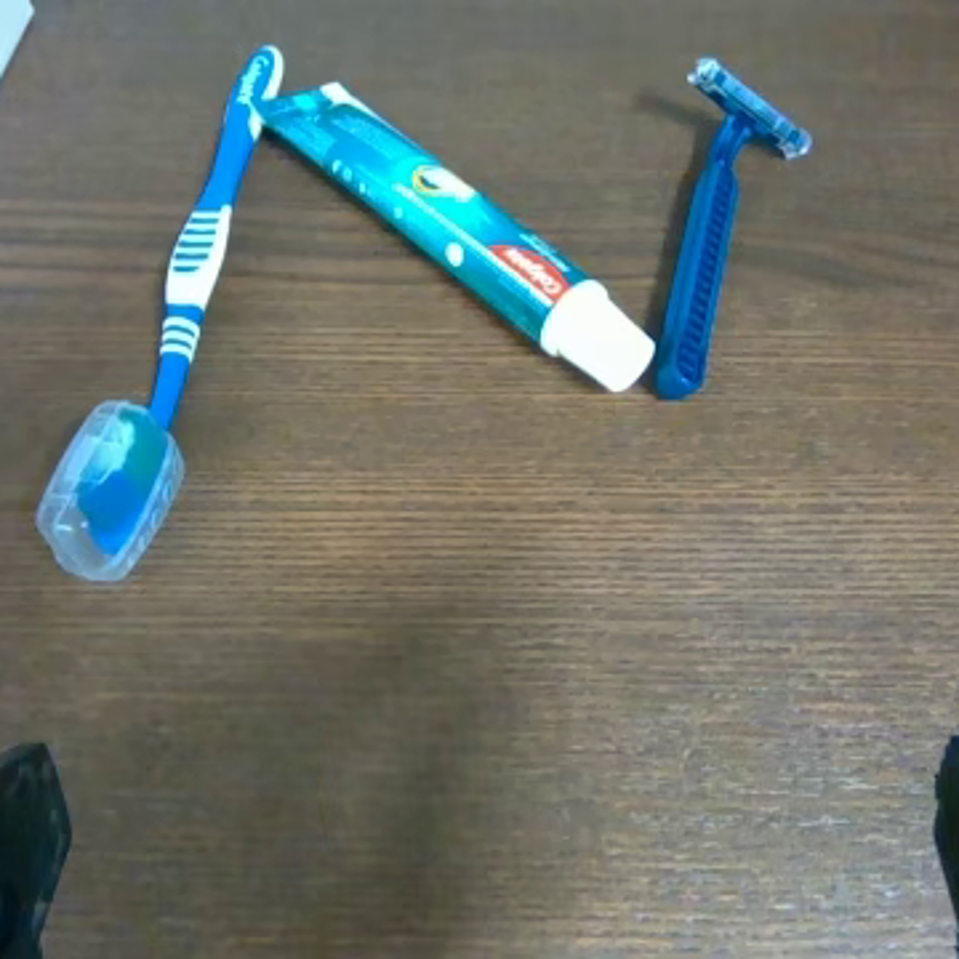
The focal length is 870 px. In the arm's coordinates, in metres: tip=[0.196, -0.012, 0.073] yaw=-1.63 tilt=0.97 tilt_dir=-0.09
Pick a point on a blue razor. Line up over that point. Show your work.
Blue razor: pixel (757, 121)
Spot straight below the gripper: (463, 880)
Gap right in the image ≈ 0.089 m
Gap up in the image ≈ 0.214 m
Image right, in the arm's axes = (cos(yaw), sin(yaw)) = (cos(-1.63), sin(-1.63)) = (-0.059, -0.998)
Image up, in the arm's axes = (-sin(yaw), cos(yaw)) = (0.998, -0.059)
Move = gap right × image right + gap up × image up = 0.089 × (-0.059, -0.998) + 0.214 × (0.998, -0.059) = (0.208, -0.101) m
Target = tip + move = (0.196, -0.012) + (0.208, -0.101) = (0.404, -0.113) m
Length of the move = √(0.208² + (-0.101)²) = 0.231 m
Lined up before the move (within 0.02 m)? 0.231 ≥ 0.02, so no
